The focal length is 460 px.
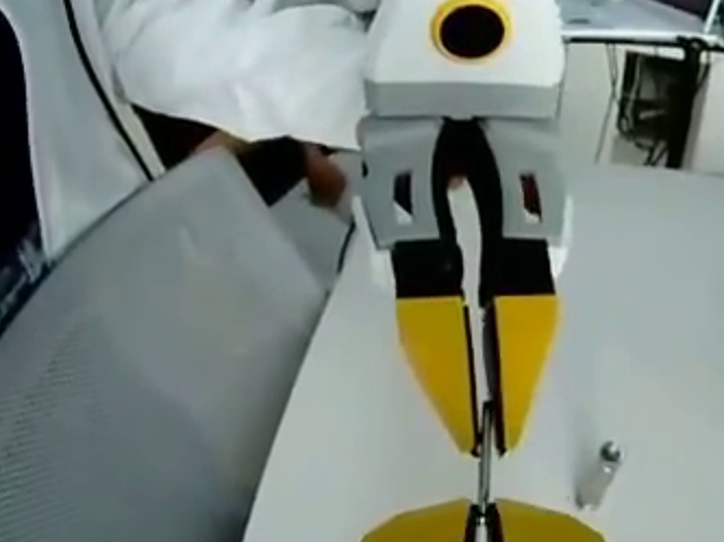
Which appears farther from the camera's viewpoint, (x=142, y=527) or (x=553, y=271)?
(x=142, y=527)

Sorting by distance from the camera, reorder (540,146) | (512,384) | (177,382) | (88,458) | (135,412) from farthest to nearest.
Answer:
(177,382), (135,412), (88,458), (540,146), (512,384)

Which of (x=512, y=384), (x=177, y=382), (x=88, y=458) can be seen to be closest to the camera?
(x=512, y=384)

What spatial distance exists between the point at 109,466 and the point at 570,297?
1.216ft

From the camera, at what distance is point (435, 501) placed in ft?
0.815

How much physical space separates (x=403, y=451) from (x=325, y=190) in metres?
0.801

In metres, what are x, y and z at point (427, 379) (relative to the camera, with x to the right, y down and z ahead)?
(0.018, 0.031, 0.127)

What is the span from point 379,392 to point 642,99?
9.305ft

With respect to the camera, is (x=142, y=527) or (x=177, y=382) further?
(x=177, y=382)

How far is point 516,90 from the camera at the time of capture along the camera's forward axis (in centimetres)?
15.5

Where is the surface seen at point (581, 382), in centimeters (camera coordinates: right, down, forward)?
(15.3, 7.9, 29.1)

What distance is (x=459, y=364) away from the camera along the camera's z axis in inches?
4.94

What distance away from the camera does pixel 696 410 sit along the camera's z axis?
249mm

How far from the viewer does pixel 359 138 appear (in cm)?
17.8

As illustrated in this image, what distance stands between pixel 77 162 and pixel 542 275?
290 mm

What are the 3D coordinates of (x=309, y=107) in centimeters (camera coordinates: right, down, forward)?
(-3.3, -9.5, 25.9)

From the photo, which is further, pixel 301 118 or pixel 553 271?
pixel 301 118

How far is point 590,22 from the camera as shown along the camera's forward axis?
522 millimetres

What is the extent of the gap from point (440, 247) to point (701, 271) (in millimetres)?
358

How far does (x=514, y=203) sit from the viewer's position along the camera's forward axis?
15.1cm

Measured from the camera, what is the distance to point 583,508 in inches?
8.75

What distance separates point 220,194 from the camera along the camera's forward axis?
345mm

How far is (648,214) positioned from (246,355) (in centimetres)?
42.7
